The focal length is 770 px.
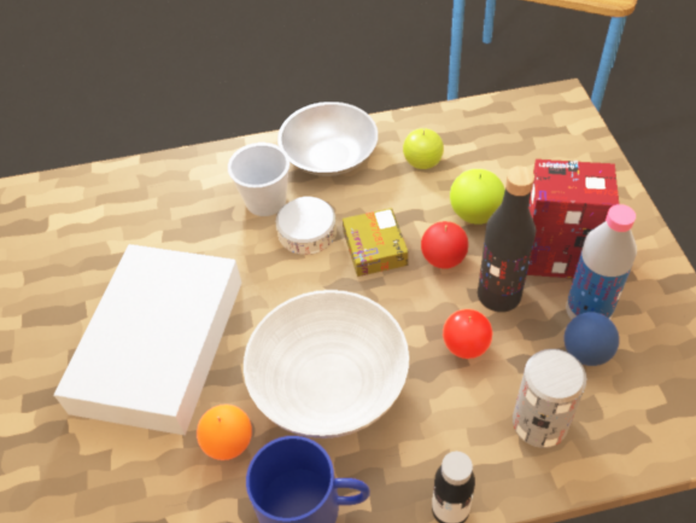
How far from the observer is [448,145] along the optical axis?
1.213 meters

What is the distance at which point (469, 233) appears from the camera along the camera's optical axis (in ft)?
3.617

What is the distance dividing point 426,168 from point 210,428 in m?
0.518

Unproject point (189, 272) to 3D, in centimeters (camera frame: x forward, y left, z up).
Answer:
(102.1, 20.8, -1.4)

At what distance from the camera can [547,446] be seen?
2.929 feet

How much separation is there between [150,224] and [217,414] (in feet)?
1.228

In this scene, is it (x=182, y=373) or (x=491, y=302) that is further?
(x=491, y=302)

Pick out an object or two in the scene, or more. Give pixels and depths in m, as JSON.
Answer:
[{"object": "box", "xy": [151, 340], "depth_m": 0.960}, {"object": "can", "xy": [548, 397], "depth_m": 0.808}, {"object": "ball", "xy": [591, 338], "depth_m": 0.916}, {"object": "bowl", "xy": [326, 364], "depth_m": 0.981}]

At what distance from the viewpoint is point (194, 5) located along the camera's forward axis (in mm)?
2582

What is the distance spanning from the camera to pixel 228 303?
1.027m

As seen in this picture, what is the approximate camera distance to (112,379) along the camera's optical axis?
92.9 centimetres

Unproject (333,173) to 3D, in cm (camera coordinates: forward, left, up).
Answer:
(113.9, 2.1, 13.1)

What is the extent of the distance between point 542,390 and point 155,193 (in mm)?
668

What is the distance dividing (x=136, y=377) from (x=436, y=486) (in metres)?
0.381

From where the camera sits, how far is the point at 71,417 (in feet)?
3.151

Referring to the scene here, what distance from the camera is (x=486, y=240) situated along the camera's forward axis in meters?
0.935
